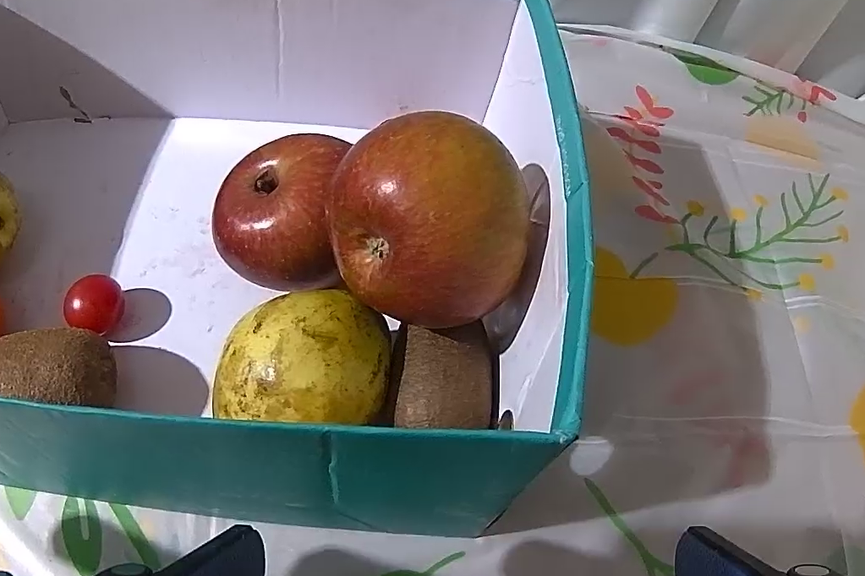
**Question:** Is the red apple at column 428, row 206 too wide for the robot's fingers, which open to 20 cm?
1. No
2. Yes
**Answer:** 1

**Question:** Toward which side of the frame must the brown kiwi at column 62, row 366 be moved to get to the red apple? Select left or right.
1. left
2. right
**Answer:** 2

**Question:** To bring the teal cardboard box at column 118, row 76 to the red apple, is the motion to the right or to the left in the image?
1. left
2. right
**Answer:** 2

**Question:** Suppose the red apple doesn't move. Would the teal cardboard box at column 118, row 76 have to travel farther from the camera or closer to the camera to reach it?
1. closer
2. farther
**Answer:** 1

**Question:** which way does the teal cardboard box at column 118, row 76 move in the image to get to the brown kiwi, up or down?
1. up
2. down
**Answer:** 2

**Question:** Please state whether the red apple is down or up from the teal cardboard box at column 118, row 76 in the image frame.
1. up
2. down
**Answer:** 2

